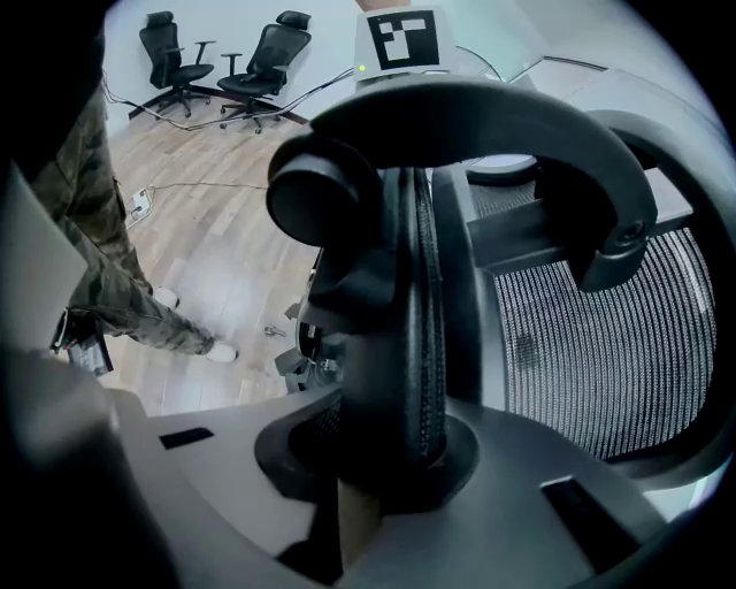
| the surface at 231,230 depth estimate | 92.1 centimeters |
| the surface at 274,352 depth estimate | 89.7 centimeters |
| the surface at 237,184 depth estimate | 99.9 centimeters |
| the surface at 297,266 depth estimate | 112.1 centimeters |
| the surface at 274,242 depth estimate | 106.9 centimeters |
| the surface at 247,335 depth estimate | 84.2 centimeters |
